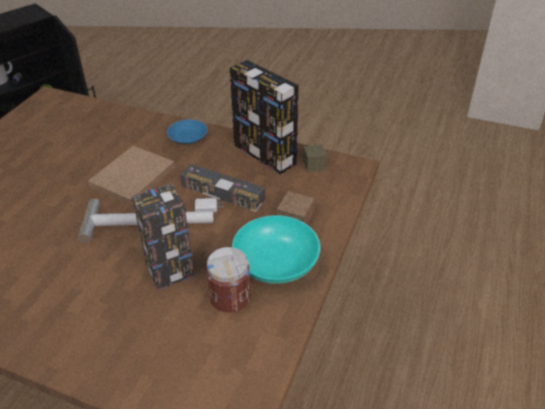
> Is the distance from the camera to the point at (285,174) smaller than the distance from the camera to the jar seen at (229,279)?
no
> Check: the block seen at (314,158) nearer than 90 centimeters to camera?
no
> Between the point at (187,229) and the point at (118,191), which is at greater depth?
point at (118,191)
